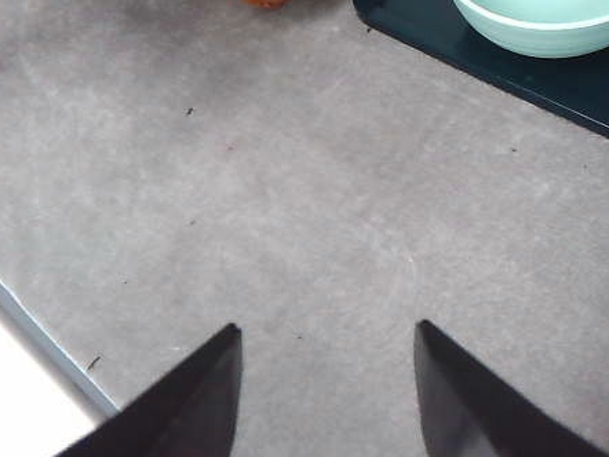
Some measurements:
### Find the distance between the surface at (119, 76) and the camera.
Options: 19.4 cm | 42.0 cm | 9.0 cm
42.0 cm

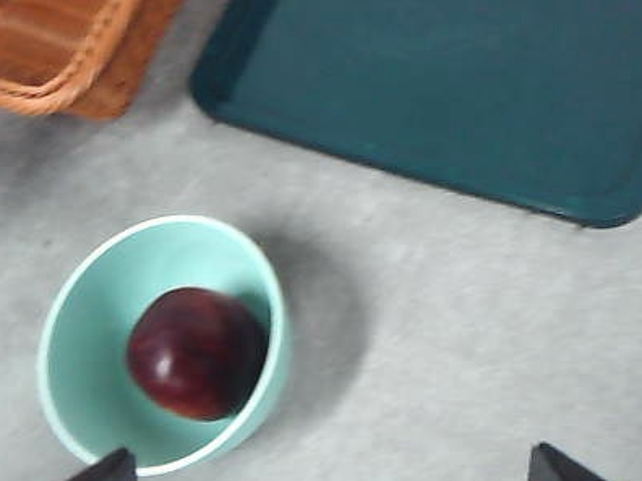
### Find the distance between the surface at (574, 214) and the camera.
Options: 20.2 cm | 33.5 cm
33.5 cm

